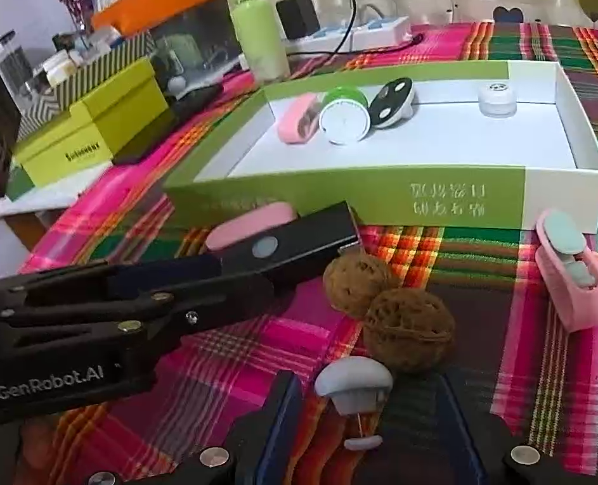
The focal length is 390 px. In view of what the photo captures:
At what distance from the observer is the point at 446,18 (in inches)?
19.78

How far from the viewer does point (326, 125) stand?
0.851 ft

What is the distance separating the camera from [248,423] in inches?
3.48

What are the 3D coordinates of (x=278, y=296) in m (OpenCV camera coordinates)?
(-0.010, 0.025, 0.181)

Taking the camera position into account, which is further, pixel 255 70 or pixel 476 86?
pixel 255 70

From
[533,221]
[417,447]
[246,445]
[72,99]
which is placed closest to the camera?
[246,445]

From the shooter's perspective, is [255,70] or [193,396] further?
[255,70]

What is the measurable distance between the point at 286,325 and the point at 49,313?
99mm

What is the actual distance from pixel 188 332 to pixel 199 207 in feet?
0.37

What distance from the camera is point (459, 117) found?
9.79 inches

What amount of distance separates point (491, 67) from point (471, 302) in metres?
0.19

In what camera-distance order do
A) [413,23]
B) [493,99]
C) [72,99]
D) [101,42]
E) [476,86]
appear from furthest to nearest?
1. [101,42]
2. [413,23]
3. [72,99]
4. [476,86]
5. [493,99]

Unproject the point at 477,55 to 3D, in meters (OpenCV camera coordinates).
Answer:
(0.178, -0.205, 0.348)

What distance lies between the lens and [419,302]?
0.12 m

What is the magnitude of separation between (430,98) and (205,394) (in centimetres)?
25.1

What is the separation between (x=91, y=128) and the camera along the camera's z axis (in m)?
0.46

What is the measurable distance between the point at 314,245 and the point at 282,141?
145 millimetres

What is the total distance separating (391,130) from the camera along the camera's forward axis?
26.3 cm

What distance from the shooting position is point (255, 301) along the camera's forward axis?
0.511ft

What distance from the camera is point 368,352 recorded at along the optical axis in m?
0.13

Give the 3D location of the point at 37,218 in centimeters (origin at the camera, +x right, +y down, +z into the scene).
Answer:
(-70.6, -8.2, 87.4)

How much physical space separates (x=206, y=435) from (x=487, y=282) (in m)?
0.13

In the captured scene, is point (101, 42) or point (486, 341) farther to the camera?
point (101, 42)
